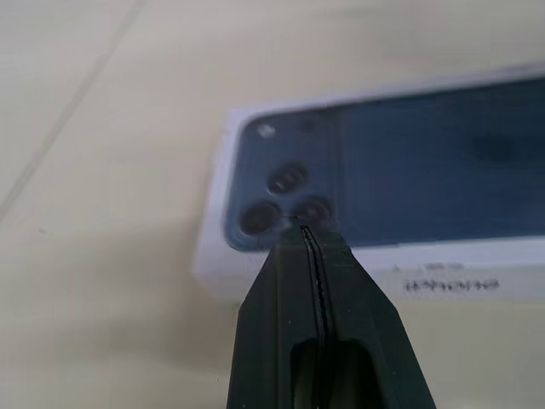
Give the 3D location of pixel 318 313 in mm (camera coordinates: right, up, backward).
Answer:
(8, -20, -62)

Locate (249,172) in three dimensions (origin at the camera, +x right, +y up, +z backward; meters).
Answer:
(-0.010, 0.014, -0.144)

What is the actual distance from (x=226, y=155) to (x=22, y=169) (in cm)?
17.9

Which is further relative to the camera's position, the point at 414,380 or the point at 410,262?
the point at 410,262

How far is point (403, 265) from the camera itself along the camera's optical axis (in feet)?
0.332

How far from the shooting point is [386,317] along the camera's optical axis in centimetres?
6.2

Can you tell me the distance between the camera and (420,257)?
101 millimetres

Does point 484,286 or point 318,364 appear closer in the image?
point 318,364

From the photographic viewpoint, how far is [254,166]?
5.68 inches

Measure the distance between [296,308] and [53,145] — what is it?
0.831ft

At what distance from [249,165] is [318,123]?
0.035 meters

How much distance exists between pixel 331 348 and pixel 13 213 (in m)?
0.234

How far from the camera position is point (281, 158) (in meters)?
0.141

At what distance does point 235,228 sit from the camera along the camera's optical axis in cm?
13.1

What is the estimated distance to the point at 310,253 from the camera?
7.5cm

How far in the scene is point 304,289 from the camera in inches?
2.62

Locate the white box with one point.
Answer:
(228, 269)

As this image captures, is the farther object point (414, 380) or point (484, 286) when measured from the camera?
point (484, 286)
